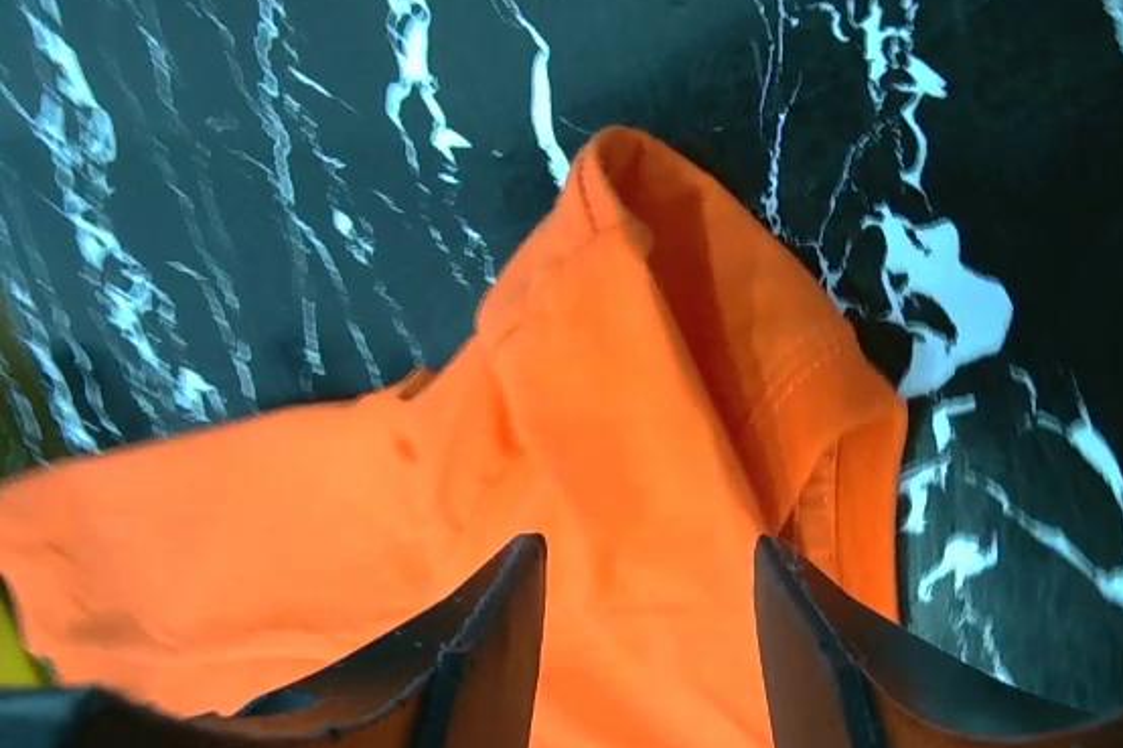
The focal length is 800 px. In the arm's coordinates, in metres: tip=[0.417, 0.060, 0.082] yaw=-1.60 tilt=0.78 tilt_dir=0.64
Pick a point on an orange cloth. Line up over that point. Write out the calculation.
Orange cloth: pixel (659, 398)
Where the gripper would land: (748, 485)
Gap right in the picture ≈ -0.020 m
Gap up in the picture ≈ 0.019 m
Picture right, in the arm's axes = (cos(yaw), sin(yaw)) = (cos(-1.60), sin(-1.60)) = (-0.029, -1.000)
Picture up, in the arm's axes = (-sin(yaw), cos(yaw)) = (1.000, -0.029)
Move = gap right · picture right + gap up · picture up = -0.020 · (-0.029, -1.000) + 0.019 · (1.000, -0.029) = (0.020, 0.019) m
New position = tip + move = (0.417, 0.060) + (0.020, 0.019) = (0.437, 0.079) m
Length of the move = √(0.020² + 0.019²) = 0.028 m
Lined up before moving (within 0.02 m)? 0.028 ≥ 0.02, so no
